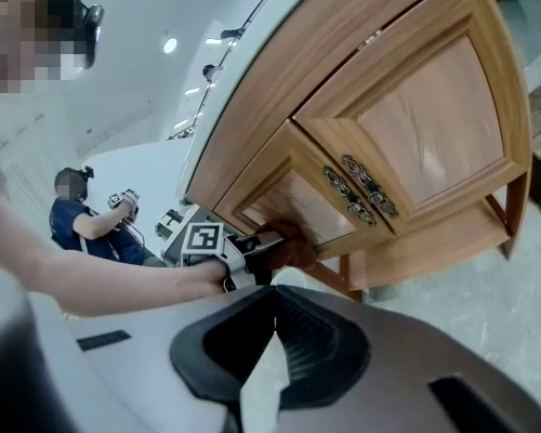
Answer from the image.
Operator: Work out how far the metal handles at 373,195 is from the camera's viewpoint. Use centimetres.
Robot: 21.6
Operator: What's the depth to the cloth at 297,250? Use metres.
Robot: 0.334
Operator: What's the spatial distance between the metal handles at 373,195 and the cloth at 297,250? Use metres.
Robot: 0.185
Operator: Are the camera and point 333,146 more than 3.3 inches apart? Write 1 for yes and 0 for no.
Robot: 1
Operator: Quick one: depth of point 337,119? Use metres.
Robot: 0.160
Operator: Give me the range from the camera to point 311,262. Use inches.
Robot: 14.0
